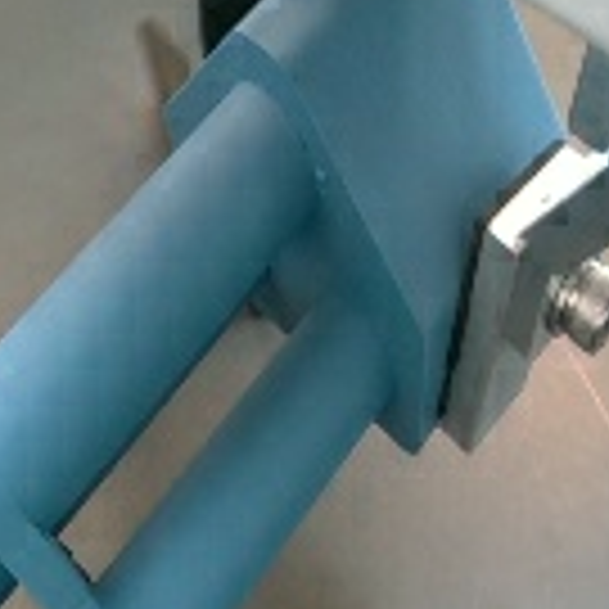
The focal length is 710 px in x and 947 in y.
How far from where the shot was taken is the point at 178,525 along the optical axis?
11.1 centimetres

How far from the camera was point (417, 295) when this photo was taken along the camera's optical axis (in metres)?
0.12

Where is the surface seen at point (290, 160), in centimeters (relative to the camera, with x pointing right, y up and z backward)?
(-0.2, 1.7, -11.8)

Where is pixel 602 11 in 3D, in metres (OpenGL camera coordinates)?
(0.027, 0.020, -0.067)

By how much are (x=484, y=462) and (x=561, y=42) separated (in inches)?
8.62

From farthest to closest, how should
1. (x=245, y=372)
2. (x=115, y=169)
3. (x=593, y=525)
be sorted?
(x=115, y=169)
(x=245, y=372)
(x=593, y=525)

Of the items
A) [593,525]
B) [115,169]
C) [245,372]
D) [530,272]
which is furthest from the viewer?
[115,169]

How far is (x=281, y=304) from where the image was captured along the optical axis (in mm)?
150

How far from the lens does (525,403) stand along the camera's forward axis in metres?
0.26

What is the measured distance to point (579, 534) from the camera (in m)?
0.23

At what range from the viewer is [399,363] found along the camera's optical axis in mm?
128

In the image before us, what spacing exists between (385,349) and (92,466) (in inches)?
2.14

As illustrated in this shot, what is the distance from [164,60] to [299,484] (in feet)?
0.76

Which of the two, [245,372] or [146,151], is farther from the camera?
[146,151]

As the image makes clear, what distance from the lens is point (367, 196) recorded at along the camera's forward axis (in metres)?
0.12

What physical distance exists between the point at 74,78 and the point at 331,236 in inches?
11.37

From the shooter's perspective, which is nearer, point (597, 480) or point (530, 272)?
point (530, 272)

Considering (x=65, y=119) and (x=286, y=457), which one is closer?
(x=286, y=457)

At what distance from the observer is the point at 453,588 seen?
22.2cm

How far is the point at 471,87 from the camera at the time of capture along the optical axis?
0.13 meters

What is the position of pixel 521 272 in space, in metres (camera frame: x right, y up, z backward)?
(0.034, 0.004, -0.110)

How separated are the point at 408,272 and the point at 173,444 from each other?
0.16 m

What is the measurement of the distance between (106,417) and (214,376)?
6.67 inches
